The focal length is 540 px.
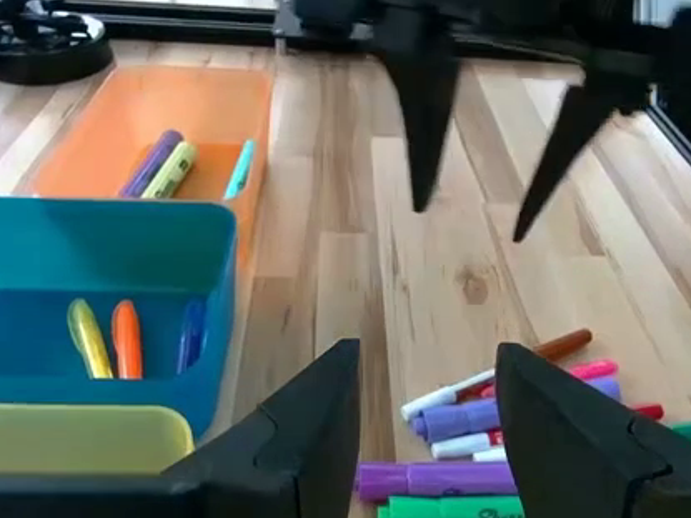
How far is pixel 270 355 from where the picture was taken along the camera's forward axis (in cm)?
32.9

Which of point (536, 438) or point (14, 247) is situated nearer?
point (536, 438)

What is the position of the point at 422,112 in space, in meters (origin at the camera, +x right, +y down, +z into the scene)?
(0.034, -0.064, 0.236)

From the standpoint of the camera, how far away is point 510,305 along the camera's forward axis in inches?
14.29

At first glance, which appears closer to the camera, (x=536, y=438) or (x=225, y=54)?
(x=536, y=438)

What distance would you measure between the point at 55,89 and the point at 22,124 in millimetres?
72

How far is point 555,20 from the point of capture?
200 mm

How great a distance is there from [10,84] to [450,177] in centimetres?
45.4

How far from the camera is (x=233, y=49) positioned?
0.666 meters

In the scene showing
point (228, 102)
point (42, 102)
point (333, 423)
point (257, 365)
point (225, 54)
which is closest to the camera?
point (333, 423)

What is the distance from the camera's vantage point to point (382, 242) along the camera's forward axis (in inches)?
16.13

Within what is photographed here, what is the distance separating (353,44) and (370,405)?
20.20 inches

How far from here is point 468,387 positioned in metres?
0.305

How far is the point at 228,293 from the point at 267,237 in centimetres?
11.2

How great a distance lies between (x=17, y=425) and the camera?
23.1cm

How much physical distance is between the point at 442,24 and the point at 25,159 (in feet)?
1.306

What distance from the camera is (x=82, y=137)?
398mm

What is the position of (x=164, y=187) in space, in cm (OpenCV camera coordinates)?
(-13.8, -5.4, 42.8)

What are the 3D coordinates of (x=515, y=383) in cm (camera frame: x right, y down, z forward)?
(3.0, 2.2, 9.1)

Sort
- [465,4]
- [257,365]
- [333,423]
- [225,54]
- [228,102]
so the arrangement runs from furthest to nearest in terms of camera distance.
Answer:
[225,54] > [228,102] > [257,365] > [465,4] > [333,423]

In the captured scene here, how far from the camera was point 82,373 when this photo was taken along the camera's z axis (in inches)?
12.41

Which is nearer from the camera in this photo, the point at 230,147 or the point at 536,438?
the point at 536,438

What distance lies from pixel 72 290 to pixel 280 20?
1.501 ft
